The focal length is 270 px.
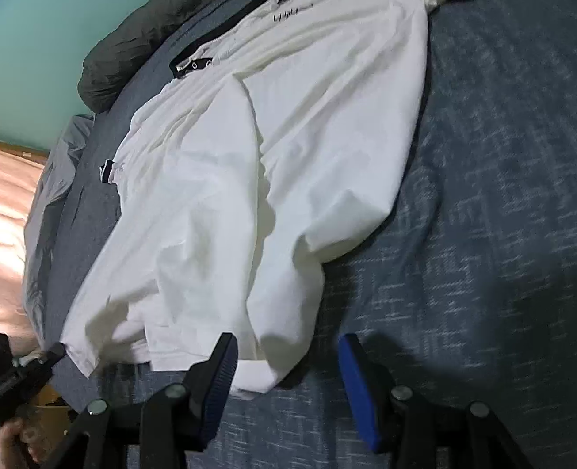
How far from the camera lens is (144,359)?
23.2 centimetres

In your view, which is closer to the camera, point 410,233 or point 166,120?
point 410,233

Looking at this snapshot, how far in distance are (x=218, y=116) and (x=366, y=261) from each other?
24.1 cm

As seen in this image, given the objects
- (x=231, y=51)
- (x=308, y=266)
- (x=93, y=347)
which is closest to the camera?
(x=308, y=266)

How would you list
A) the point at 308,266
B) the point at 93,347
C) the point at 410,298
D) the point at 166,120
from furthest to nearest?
the point at 166,120 → the point at 93,347 → the point at 308,266 → the point at 410,298

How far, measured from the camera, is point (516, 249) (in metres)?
0.097

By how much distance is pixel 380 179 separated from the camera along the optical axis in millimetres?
152

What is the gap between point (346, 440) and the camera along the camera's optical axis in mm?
115

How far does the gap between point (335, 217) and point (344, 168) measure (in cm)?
3.7

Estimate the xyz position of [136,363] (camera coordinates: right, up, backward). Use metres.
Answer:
(-0.171, -0.137, -0.242)

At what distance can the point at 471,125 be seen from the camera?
0.130 metres

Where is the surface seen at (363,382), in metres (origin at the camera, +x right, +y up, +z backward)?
(0.024, -0.046, -0.074)

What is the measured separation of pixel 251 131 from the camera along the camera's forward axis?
0.237m

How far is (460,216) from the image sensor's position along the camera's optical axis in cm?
12.2

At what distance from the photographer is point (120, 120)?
677 millimetres

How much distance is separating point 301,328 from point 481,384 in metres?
0.101

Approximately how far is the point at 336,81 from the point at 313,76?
29 millimetres

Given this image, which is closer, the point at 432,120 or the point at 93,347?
the point at 432,120

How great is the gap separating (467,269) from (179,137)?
35.6 cm

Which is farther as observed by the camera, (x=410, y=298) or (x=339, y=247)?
(x=339, y=247)

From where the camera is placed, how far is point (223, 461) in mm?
150

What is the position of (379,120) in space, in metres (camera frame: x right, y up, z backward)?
(0.060, 0.078, -0.164)

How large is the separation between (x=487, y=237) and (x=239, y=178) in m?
0.181
